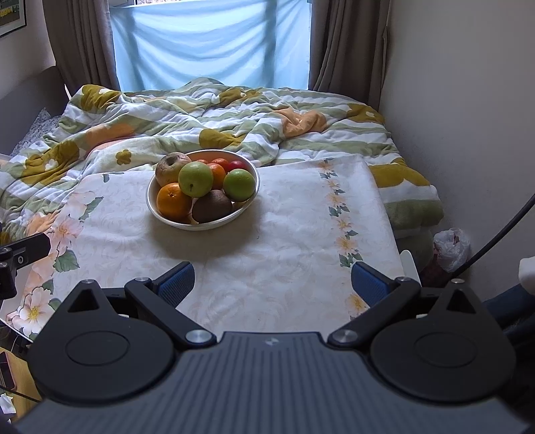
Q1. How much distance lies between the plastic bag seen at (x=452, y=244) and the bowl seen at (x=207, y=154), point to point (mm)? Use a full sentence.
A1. The straight-line distance between the plastic bag seen at (x=452, y=244) and the bowl seen at (x=207, y=154) is 794 mm.

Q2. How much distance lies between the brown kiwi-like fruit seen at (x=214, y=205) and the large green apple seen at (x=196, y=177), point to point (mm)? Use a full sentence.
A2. The straight-line distance between the brown kiwi-like fruit seen at (x=214, y=205) and the large green apple seen at (x=196, y=177) is 51 mm.

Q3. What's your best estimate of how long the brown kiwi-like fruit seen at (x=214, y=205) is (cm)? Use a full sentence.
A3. Measured end to end, the brown kiwi-like fruit seen at (x=214, y=205) is approximately 6 cm.

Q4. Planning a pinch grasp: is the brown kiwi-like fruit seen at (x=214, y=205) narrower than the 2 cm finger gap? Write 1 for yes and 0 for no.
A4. 0

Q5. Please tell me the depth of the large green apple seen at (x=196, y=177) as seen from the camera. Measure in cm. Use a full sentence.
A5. The camera is separated from the large green apple seen at (x=196, y=177) by 35 cm.

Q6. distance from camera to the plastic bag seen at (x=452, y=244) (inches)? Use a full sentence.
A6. The plastic bag seen at (x=452, y=244) sits 26 in from the camera.

